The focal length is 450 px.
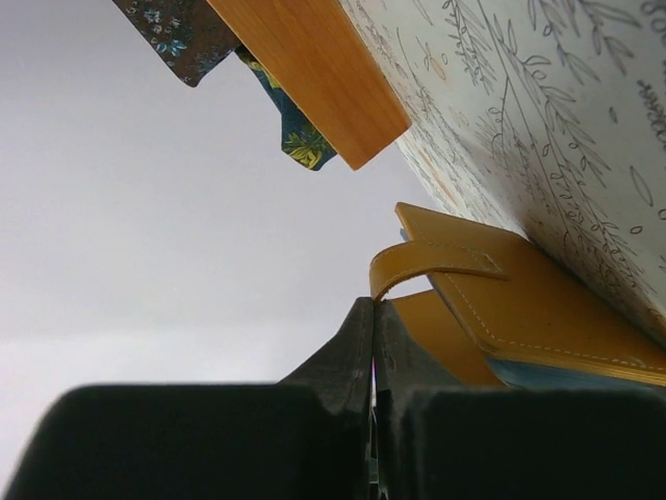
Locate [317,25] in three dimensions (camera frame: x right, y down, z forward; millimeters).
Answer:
(-7, -111, 225)

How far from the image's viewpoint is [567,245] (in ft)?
0.483

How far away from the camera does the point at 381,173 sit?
610 mm

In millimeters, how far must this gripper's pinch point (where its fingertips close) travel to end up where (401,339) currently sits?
44

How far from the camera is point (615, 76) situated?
0.062 metres

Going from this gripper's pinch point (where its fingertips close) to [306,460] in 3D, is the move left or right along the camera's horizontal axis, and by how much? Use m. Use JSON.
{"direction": "left", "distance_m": 0.017}

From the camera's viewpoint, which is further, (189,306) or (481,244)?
(189,306)

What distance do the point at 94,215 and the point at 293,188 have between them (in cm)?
22.3

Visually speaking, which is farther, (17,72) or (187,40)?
(17,72)

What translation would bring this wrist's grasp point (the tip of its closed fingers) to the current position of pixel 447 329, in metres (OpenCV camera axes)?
(0.026, 0.008, 0.008)

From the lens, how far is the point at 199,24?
0.230 metres

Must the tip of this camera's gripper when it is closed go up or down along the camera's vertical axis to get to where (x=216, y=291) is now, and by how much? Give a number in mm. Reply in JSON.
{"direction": "down", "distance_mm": 37}

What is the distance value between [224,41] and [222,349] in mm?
562

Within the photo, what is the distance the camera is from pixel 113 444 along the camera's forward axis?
0.033m

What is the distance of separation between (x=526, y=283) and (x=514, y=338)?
0.130ft

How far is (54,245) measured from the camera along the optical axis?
0.527 metres

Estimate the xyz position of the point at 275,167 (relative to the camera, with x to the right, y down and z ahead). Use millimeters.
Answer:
(-68, -99, 550)

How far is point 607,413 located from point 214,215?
56.1cm

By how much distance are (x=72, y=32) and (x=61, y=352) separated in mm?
421

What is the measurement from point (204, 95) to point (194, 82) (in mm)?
220

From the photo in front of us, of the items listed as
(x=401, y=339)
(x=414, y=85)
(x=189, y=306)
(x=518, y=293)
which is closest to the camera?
(x=401, y=339)

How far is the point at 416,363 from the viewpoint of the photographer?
89mm

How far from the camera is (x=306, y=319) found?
0.745 metres

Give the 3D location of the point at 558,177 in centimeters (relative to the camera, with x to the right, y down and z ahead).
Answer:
(5.8, -1.9, 11.1)

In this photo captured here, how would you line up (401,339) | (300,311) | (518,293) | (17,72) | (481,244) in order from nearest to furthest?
(401,339) < (518,293) < (481,244) < (17,72) < (300,311)

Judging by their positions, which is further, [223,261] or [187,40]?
[223,261]

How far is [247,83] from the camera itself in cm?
47.7
